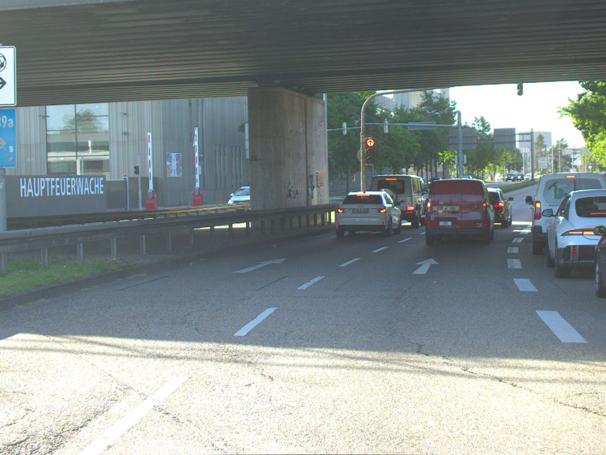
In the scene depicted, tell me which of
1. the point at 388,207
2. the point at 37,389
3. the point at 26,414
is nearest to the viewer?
the point at 26,414

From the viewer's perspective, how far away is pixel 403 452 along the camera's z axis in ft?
23.7

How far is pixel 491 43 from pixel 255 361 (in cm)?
2545

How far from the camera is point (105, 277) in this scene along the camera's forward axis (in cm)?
1977

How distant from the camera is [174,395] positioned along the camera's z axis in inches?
351

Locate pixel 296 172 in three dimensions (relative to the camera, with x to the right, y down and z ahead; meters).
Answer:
(-0.21, -1.82, 43.63)

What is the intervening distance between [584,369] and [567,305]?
520cm

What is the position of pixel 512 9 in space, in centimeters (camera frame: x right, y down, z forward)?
(450, -466, 2792)

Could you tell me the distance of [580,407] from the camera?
8626 millimetres

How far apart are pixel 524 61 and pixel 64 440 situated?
35.4 meters

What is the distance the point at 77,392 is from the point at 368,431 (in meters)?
2.36

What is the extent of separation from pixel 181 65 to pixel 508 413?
3268cm

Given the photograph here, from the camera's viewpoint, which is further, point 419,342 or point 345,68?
point 345,68

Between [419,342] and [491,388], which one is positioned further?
[419,342]

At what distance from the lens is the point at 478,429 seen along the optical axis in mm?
7807

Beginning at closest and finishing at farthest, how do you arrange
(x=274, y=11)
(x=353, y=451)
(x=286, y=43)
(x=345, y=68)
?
(x=353, y=451) < (x=274, y=11) < (x=286, y=43) < (x=345, y=68)

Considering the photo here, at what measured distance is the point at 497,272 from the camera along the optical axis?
2172cm

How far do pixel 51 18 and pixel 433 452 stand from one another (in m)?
21.7

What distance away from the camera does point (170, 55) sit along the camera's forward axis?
36358 mm

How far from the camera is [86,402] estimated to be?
864 centimetres

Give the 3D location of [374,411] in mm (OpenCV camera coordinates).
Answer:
(464, 1186, 8432)

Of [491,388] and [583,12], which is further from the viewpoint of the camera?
[583,12]

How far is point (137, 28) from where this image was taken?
29878mm
